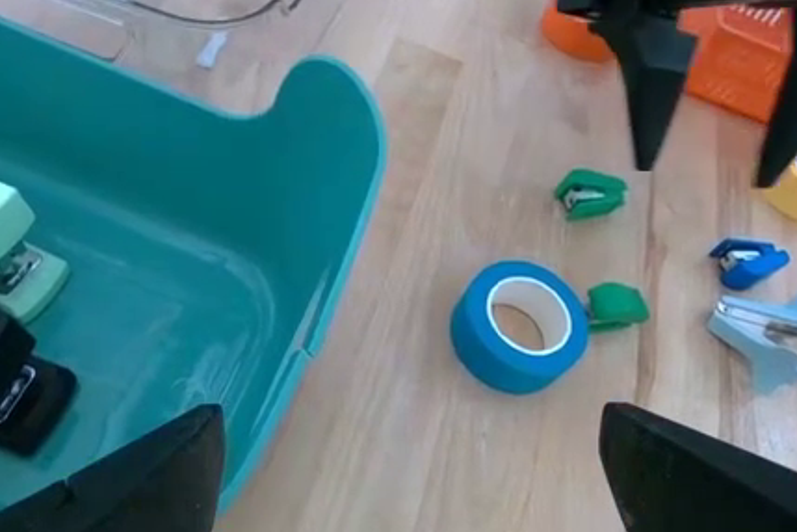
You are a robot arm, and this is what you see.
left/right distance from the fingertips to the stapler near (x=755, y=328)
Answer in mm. right 203 mm
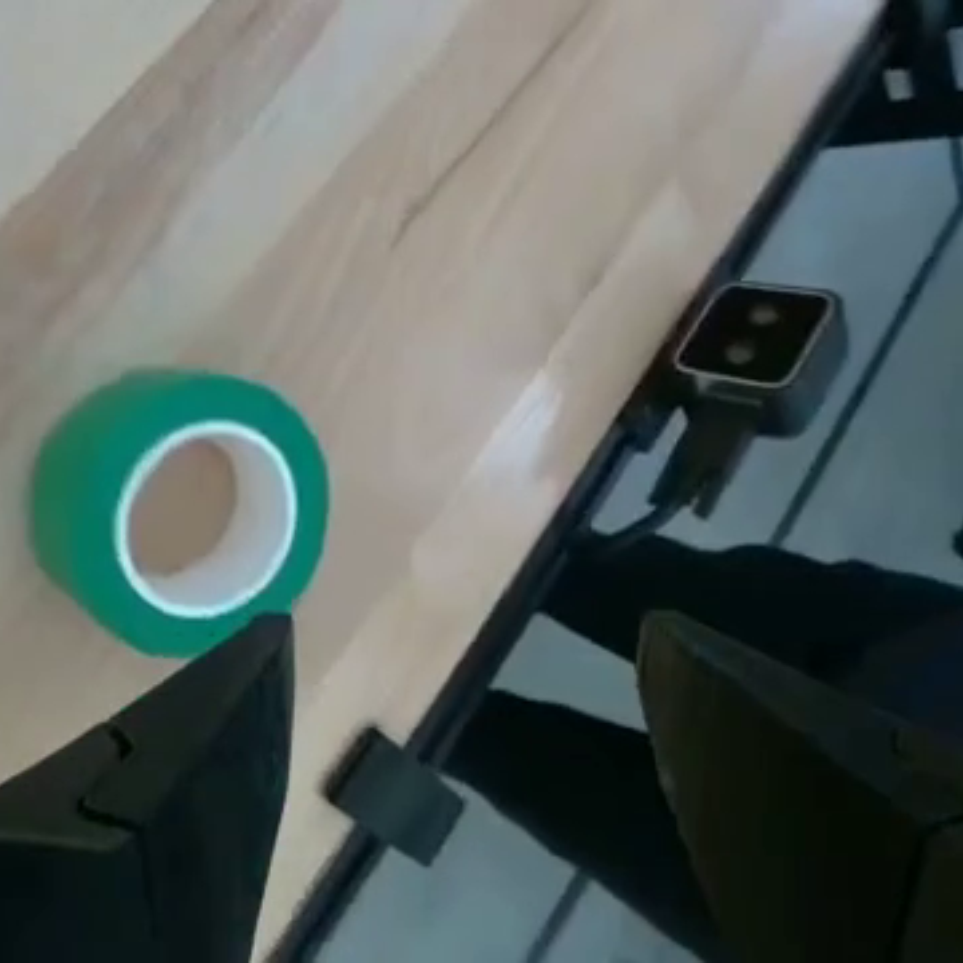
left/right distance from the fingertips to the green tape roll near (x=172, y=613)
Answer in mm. left 54 mm
